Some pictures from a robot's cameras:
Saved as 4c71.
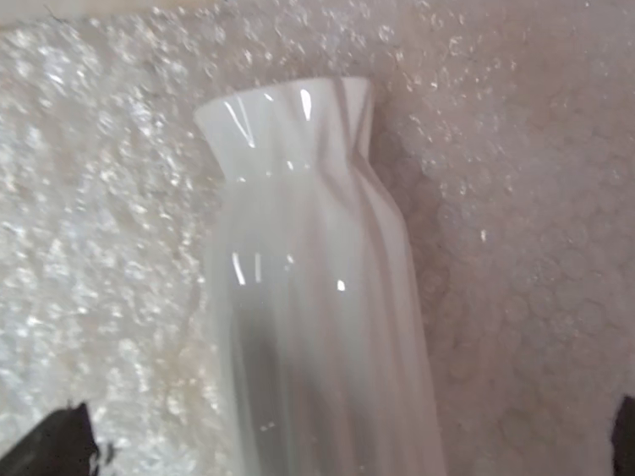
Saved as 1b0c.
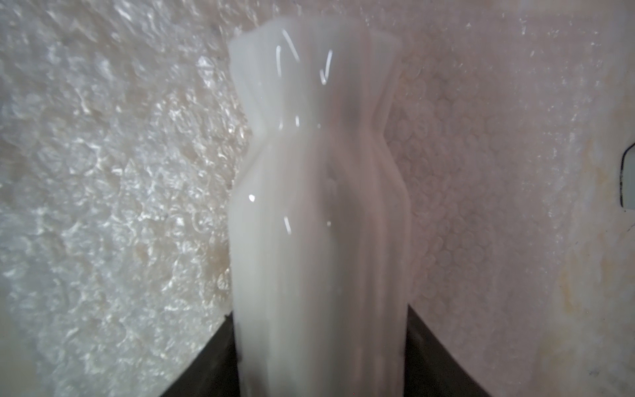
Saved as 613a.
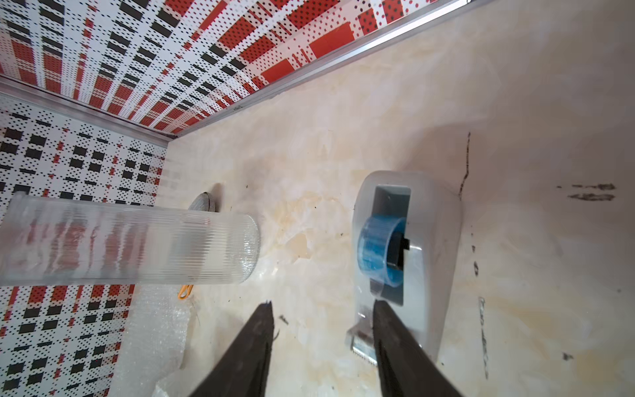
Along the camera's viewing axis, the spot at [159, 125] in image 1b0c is 87 millimetres out.
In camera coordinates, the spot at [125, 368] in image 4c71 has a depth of 191 millimetres.
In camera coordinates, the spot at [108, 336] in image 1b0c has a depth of 94 millimetres.
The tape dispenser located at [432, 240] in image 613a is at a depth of 123 millimetres.
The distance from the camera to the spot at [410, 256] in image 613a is 126 millimetres.
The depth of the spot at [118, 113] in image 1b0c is 83 millimetres.
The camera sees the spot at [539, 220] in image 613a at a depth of 129 millimetres.
